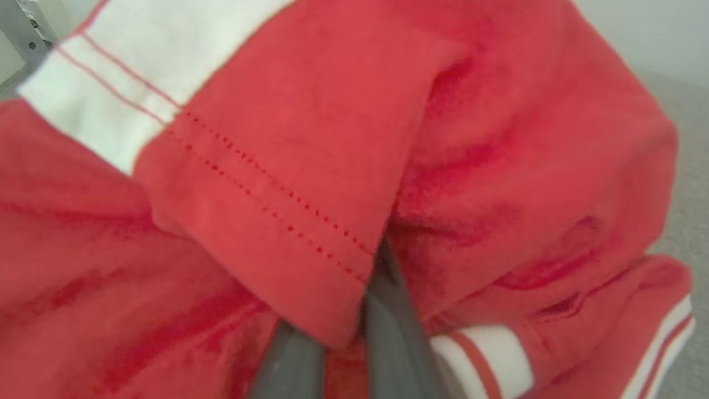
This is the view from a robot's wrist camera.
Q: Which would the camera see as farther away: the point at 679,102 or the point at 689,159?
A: the point at 679,102
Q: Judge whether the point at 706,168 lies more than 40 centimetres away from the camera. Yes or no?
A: no
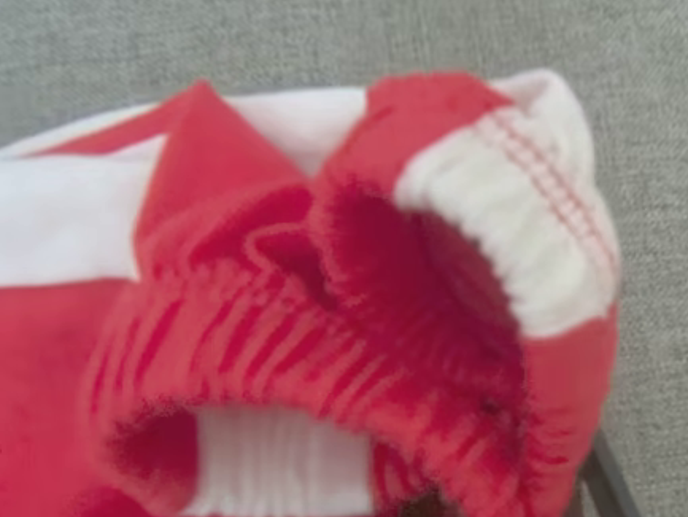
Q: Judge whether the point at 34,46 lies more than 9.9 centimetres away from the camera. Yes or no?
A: yes
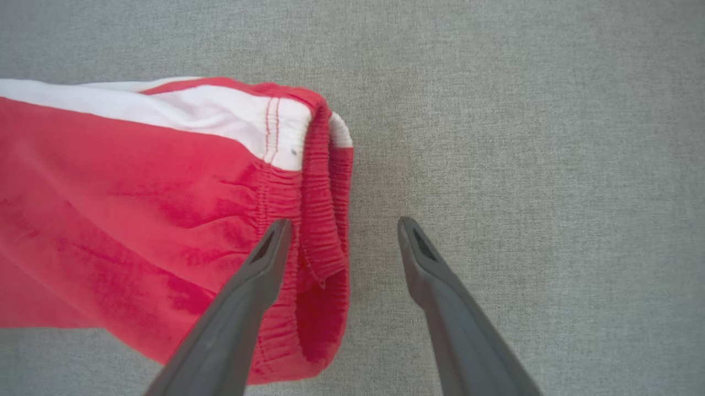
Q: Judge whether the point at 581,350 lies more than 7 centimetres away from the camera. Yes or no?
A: yes
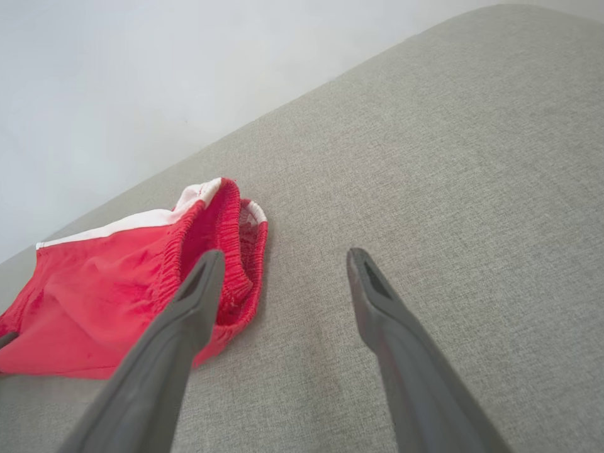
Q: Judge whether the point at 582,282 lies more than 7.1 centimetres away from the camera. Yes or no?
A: yes
